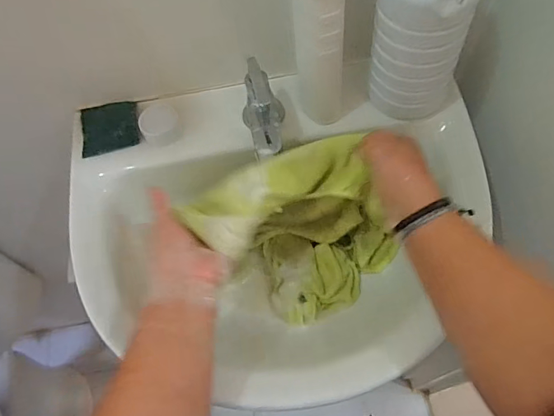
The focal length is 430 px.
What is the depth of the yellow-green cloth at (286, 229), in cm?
47.1
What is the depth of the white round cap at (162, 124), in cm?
53.2
